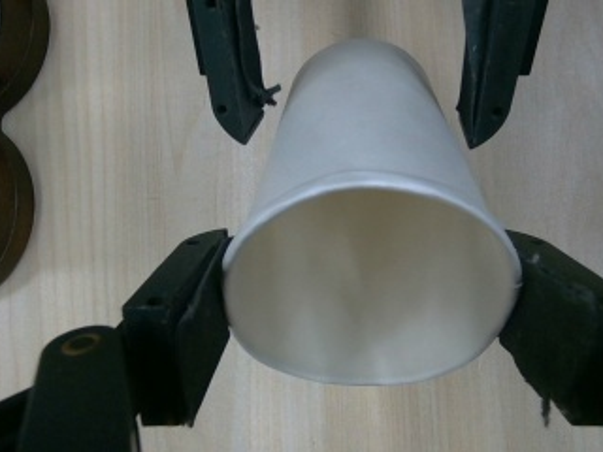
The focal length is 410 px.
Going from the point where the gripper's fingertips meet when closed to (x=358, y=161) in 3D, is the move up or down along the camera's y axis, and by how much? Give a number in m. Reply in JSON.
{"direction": "up", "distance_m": 0.019}

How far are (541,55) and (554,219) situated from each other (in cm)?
7.7

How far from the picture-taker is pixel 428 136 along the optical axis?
0.081 meters

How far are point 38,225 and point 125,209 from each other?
52 millimetres

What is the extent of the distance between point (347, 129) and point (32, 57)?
0.757 ft

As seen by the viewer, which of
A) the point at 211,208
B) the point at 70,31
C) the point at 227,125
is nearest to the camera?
the point at 227,125

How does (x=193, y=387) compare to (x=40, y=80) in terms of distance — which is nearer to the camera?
(x=193, y=387)

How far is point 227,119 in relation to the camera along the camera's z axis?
123mm

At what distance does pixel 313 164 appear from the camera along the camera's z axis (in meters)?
0.073

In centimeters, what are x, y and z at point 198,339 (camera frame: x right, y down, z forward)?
(-1.8, 2.0, 7.3)

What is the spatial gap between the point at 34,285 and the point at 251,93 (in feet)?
0.592

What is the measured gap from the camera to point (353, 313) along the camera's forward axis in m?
0.095

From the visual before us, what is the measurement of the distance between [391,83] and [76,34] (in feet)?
0.707

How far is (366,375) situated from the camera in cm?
9.3

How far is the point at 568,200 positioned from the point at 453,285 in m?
0.128

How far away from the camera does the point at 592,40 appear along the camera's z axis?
0.179 m

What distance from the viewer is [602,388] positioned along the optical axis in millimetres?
63

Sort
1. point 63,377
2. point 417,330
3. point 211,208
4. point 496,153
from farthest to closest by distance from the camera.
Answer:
point 211,208 > point 496,153 > point 417,330 > point 63,377

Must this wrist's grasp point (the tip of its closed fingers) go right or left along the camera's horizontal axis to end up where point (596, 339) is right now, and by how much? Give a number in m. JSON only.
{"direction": "right", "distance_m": 0.029}

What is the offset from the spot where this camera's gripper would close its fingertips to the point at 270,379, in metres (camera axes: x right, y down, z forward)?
(-0.031, 0.066, 0.085)

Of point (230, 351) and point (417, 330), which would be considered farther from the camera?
point (230, 351)

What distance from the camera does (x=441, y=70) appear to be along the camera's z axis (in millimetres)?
193

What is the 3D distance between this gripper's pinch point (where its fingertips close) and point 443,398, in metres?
0.109

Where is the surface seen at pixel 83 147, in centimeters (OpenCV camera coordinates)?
(-11.8, -4.3, 22.9)

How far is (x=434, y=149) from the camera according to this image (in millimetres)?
78

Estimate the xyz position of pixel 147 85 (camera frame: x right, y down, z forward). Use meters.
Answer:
(-0.082, -0.075, 0.224)

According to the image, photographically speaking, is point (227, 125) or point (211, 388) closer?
point (227, 125)
